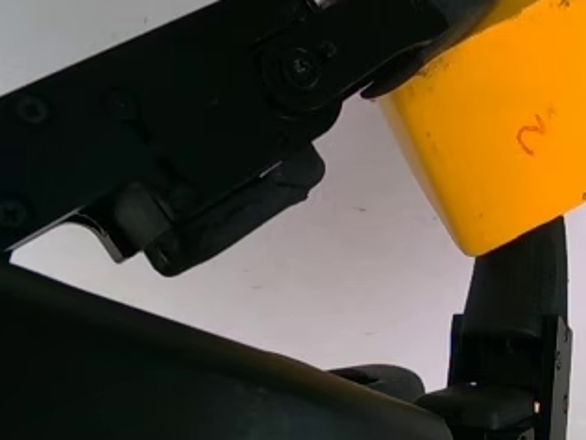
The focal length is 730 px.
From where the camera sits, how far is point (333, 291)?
342 millimetres

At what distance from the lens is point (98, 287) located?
32.5 cm

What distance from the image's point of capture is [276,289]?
33.7 cm

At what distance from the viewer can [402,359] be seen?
0.383m

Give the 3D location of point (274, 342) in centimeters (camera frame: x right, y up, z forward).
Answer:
(-0.8, -6.1, 36.6)

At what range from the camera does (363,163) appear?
291 millimetres

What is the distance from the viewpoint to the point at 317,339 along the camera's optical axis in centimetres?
36.6

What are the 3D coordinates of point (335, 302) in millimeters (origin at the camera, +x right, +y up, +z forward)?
(21, -39, 347)

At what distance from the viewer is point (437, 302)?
0.355m

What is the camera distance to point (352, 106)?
27.3 centimetres

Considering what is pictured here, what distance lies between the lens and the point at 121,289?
32.8 cm
